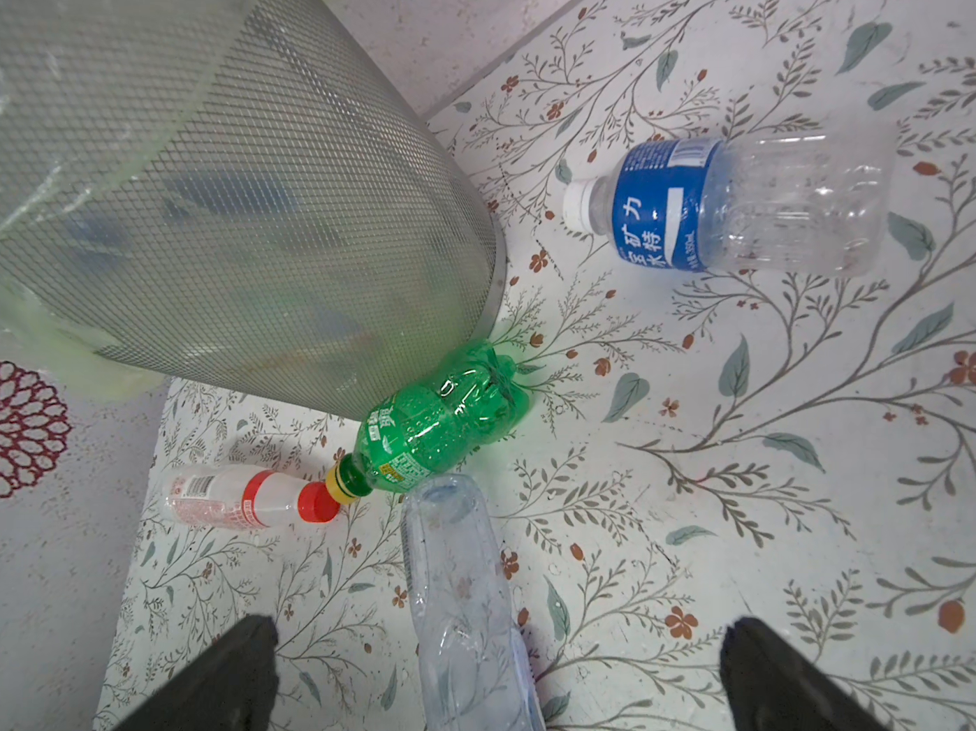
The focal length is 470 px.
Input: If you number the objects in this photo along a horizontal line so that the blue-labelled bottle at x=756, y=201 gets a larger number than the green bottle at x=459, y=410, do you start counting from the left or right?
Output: left
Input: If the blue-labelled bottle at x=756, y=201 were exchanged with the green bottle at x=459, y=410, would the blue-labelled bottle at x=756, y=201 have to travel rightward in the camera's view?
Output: no
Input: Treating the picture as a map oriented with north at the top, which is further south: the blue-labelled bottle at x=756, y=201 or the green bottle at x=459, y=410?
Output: the green bottle
